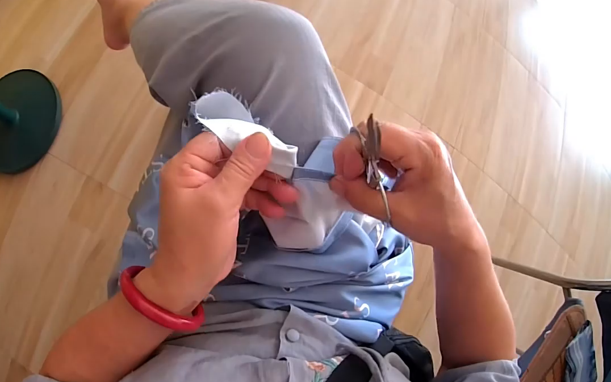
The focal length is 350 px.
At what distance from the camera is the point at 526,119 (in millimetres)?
1190

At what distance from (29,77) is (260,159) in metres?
0.928

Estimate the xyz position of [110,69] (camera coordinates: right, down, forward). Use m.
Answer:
(-0.498, -0.332, 0.774)

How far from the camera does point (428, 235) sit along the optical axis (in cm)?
23.2

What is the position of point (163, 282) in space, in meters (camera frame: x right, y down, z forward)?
(-0.093, 0.061, 0.212)

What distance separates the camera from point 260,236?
0.323m

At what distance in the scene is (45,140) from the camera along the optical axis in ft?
2.365

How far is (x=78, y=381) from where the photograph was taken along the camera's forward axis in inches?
8.53

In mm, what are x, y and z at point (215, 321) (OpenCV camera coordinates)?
(-80, 121, 296)

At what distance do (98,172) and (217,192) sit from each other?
734mm

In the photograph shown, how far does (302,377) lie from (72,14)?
1.113 meters

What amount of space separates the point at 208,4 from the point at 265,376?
0.338m

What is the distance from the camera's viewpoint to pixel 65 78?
0.754m

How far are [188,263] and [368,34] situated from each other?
40.15 inches

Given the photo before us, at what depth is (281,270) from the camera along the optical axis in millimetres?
306

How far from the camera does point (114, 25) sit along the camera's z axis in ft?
1.527

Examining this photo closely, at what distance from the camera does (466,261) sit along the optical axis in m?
0.250

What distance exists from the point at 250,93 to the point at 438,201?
6.66 inches
